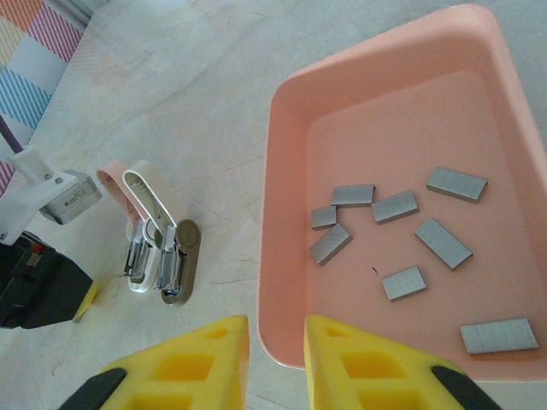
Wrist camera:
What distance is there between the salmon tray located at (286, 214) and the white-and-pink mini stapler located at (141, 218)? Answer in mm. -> 149 mm
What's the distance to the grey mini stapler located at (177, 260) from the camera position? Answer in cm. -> 26.0 cm
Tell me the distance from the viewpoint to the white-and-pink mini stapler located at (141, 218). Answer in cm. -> 29.3 cm
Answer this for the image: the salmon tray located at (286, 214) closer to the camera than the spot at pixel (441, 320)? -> no
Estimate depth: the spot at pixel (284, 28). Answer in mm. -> 328 mm
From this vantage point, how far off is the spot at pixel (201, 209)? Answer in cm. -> 29.1 cm
